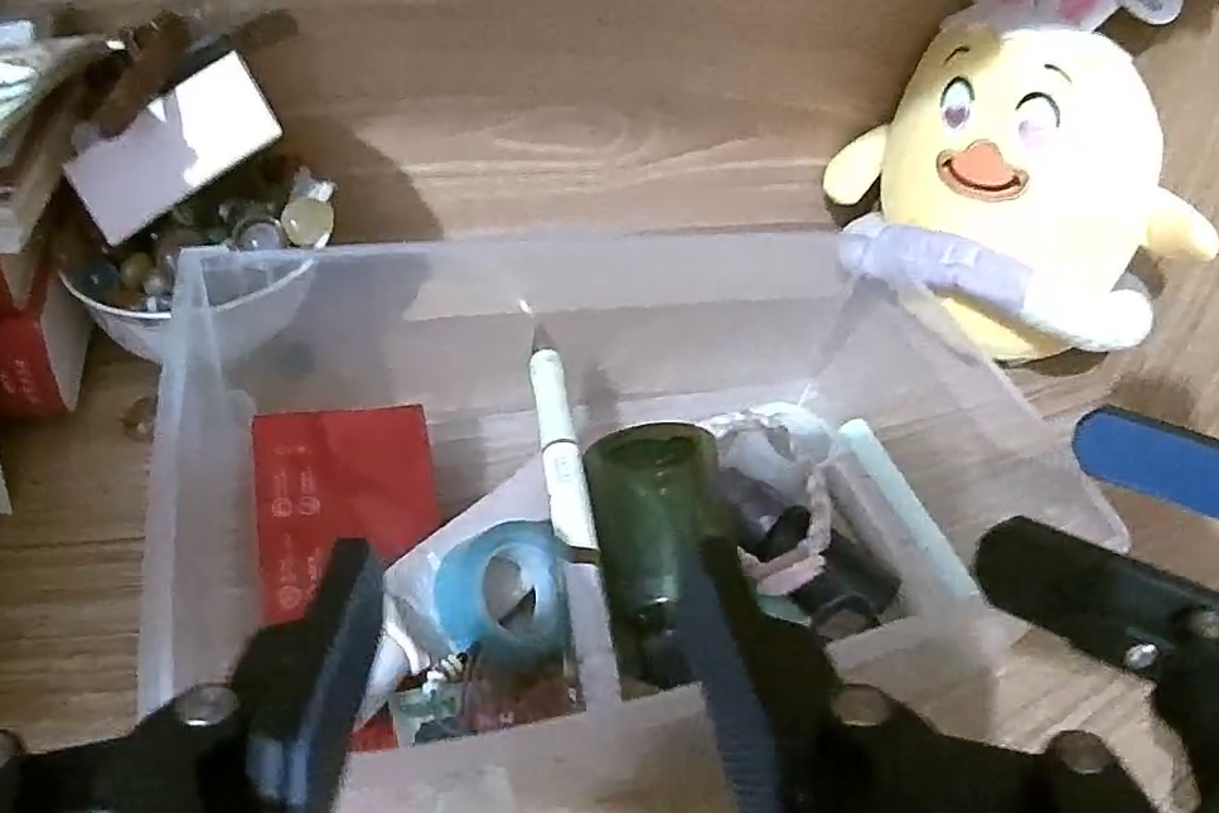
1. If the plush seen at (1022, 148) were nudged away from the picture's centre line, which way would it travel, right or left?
right
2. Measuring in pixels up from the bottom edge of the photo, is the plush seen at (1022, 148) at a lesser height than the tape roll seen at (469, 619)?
no
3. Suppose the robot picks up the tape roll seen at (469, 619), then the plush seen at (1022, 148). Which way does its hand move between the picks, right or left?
right
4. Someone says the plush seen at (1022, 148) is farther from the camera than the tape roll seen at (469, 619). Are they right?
yes
